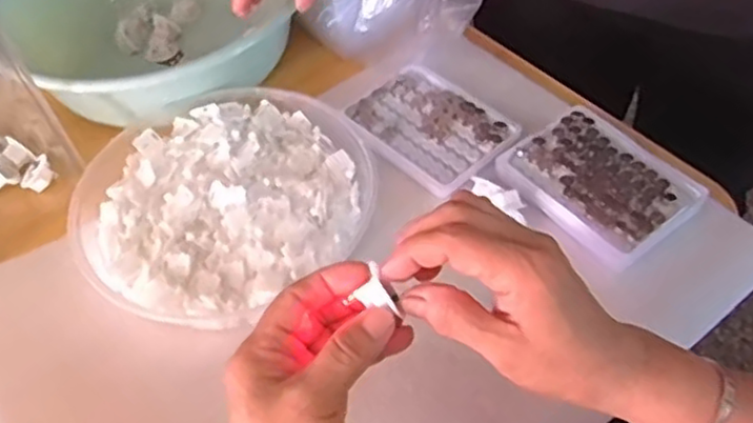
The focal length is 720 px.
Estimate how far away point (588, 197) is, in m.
0.543
